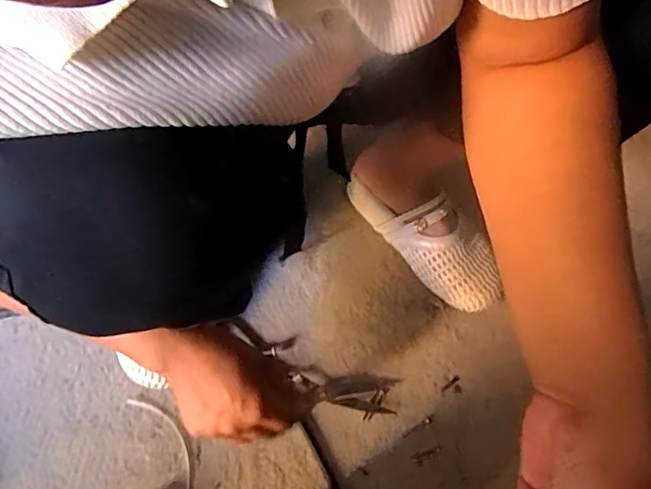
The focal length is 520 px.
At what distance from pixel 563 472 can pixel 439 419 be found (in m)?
0.348

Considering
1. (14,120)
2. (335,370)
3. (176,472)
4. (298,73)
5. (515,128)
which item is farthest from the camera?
(335,370)

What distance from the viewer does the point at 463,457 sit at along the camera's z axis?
1.845 feet

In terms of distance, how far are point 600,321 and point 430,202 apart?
37.7 cm

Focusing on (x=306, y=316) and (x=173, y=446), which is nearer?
(x=173, y=446)

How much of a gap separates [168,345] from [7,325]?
0.292 m

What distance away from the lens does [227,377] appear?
16.64 inches

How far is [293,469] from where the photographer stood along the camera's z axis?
542 mm

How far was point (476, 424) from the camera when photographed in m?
0.582

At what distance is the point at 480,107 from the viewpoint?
0.321 m

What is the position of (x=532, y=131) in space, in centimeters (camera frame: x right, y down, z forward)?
(11.7, -6.3, 30.2)

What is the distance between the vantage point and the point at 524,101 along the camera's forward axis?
30.4cm

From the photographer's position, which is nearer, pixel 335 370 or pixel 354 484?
pixel 354 484

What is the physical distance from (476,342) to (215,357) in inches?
13.38

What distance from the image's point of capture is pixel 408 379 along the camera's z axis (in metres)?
0.603

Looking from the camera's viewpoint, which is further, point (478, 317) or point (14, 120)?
point (478, 317)

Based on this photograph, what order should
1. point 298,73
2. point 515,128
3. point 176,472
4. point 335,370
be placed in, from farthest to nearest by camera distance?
point 335,370 → point 176,472 → point 515,128 → point 298,73

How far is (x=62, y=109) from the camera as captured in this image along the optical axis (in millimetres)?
191

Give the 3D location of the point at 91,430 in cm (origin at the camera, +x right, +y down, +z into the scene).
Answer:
(-24.6, 19.6, 53.9)

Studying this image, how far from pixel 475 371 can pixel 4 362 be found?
1.745ft

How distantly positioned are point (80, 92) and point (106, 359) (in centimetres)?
45.4

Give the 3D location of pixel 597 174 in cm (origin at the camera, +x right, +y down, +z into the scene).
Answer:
(14.5, -3.7, 28.6)

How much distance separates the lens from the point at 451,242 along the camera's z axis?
631mm
